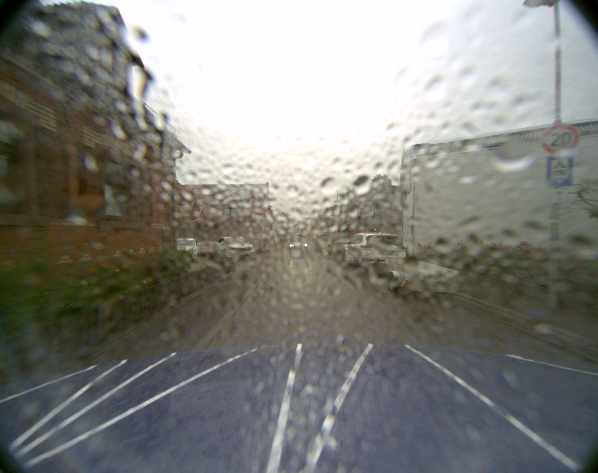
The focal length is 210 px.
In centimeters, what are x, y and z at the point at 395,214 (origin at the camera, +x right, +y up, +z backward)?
(1117, 283, -2458)

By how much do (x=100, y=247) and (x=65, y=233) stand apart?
0.77m

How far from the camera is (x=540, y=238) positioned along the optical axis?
8.88 meters

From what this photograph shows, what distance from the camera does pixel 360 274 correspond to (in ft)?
27.8

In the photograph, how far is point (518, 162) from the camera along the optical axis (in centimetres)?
907

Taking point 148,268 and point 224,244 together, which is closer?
point 148,268

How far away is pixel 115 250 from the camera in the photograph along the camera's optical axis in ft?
16.8

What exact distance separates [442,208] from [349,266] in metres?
5.28

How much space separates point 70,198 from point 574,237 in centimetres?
1625

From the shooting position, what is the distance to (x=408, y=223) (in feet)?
49.5

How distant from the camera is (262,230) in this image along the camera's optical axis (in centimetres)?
2312

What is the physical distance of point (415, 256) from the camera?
9.71 m

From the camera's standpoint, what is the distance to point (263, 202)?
24.8 meters

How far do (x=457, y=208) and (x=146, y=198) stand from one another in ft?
41.1

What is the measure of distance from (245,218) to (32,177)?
64.9ft

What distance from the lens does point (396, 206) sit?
83.4 ft

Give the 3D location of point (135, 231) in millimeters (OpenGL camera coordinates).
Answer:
(-4431, 203, -5654)

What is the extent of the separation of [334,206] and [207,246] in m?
40.7

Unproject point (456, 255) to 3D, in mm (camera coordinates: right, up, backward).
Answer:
(5429, -566, -7291)

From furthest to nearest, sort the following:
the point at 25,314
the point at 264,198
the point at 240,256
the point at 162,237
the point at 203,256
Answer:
the point at 264,198 > the point at 203,256 > the point at 240,256 > the point at 162,237 > the point at 25,314

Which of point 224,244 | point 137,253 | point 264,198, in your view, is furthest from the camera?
point 264,198

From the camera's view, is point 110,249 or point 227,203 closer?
point 110,249

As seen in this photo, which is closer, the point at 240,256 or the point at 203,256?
the point at 240,256
